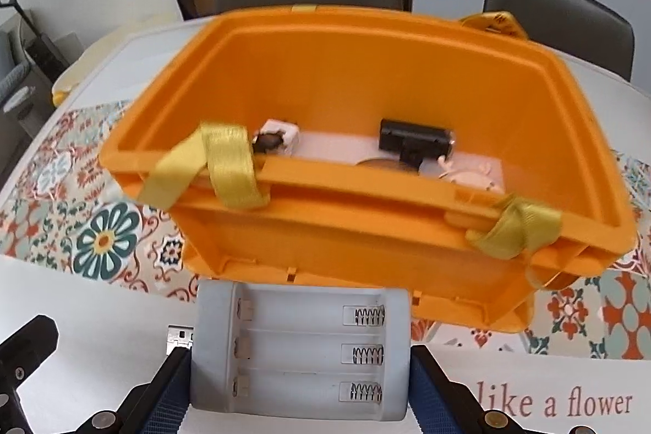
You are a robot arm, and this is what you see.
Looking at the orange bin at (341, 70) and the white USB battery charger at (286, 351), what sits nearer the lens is the white USB battery charger.
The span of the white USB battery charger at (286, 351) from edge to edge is 4.6 centimetres.
